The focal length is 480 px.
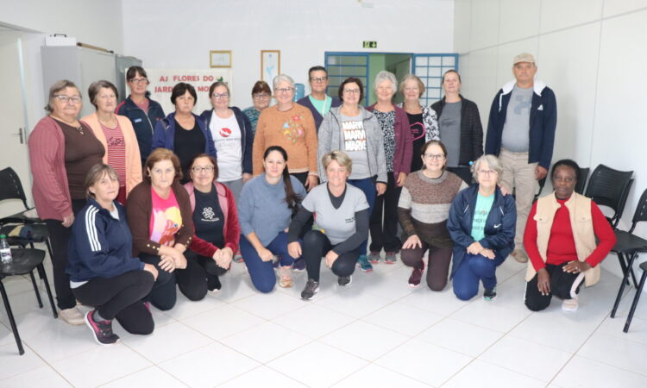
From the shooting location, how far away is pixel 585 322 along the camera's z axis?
2885 mm

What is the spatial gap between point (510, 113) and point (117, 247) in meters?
3.17

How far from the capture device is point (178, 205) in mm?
3051

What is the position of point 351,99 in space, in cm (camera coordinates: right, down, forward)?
(21, -71, 358)

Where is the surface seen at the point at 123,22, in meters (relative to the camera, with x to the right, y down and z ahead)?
(-2.90, -2.49, 6.96)

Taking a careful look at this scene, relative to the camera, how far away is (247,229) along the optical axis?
11.0 ft

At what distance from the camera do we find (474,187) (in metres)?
3.24

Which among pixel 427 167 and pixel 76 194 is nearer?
pixel 76 194

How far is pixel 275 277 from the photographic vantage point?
134 inches

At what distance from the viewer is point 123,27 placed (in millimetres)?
6973

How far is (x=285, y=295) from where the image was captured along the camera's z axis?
3.32 metres

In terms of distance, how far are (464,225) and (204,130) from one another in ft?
6.64

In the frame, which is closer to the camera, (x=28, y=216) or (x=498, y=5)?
(x=28, y=216)

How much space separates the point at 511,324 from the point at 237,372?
64.0 inches

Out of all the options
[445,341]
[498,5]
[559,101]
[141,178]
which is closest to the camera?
[445,341]

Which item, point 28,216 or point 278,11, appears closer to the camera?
point 28,216

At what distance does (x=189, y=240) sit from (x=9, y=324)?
112 centimetres

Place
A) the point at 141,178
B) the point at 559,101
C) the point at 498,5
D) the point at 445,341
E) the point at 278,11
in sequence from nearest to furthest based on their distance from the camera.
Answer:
the point at 445,341 < the point at 141,178 < the point at 559,101 < the point at 498,5 < the point at 278,11

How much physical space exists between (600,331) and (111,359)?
2.69 meters

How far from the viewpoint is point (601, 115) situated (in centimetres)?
387

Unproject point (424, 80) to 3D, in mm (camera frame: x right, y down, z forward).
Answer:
(1542, -1726, 7285)

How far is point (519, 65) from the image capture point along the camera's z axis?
12.8ft

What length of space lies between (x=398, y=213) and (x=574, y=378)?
5.14 ft
